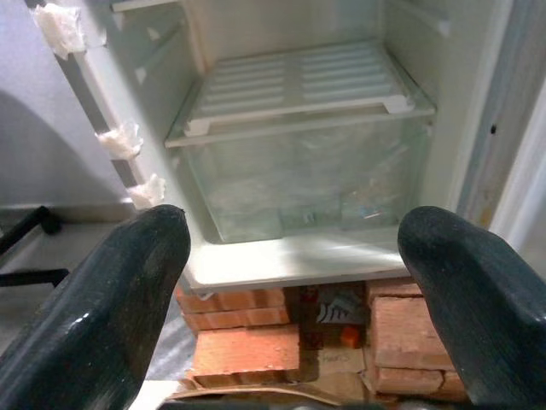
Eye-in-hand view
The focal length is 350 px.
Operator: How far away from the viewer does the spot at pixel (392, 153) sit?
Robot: About 512 mm.
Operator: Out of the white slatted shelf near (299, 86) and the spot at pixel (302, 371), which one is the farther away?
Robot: The spot at pixel (302, 371).
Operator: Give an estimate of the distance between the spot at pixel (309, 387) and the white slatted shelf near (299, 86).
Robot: About 549 mm.
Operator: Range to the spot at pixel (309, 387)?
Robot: About 665 mm.
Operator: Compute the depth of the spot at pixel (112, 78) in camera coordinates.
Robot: About 380 mm.
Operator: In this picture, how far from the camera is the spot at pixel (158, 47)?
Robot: About 504 mm.
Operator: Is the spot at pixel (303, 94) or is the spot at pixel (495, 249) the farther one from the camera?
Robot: The spot at pixel (303, 94).
